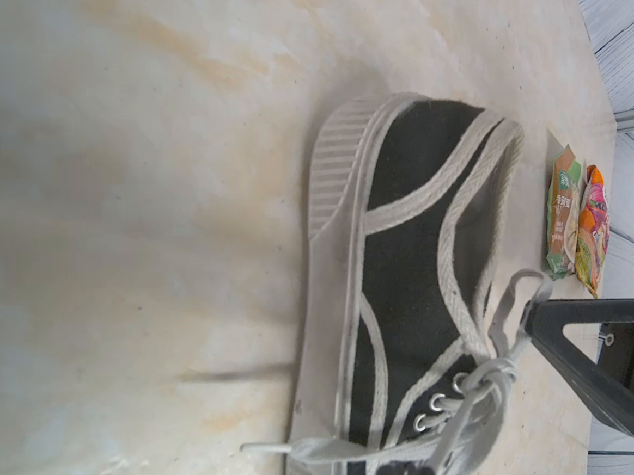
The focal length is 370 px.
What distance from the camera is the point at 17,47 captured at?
0.120 meters

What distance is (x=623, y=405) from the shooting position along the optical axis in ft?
0.419

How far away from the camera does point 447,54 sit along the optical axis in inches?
9.90

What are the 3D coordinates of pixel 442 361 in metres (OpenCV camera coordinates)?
(0.046, 0.042, 0.124)

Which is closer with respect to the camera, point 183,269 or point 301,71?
point 183,269

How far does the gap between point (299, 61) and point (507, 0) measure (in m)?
0.257

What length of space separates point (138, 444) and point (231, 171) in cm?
9.5

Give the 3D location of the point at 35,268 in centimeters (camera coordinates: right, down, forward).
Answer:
(-7.5, 0.9, 12.0)

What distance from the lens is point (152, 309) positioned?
0.137 meters

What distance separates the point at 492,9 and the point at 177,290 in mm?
314

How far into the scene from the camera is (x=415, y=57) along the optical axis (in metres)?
0.228

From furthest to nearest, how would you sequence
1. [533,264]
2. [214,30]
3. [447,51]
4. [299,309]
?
[533,264] → [447,51] → [299,309] → [214,30]

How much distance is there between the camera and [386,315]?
12.3 cm

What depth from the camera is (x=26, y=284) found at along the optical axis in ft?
0.390

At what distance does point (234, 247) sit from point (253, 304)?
2.3cm

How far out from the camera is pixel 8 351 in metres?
0.116

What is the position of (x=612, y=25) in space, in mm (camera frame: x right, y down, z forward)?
(449, -305, 501)

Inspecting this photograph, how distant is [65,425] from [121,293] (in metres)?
0.038

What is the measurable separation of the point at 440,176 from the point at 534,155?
0.306m

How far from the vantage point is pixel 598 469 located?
0.611 m

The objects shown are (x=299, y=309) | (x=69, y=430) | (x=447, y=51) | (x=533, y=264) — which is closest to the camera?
(x=69, y=430)

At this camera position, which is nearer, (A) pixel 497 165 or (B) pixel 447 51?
(A) pixel 497 165
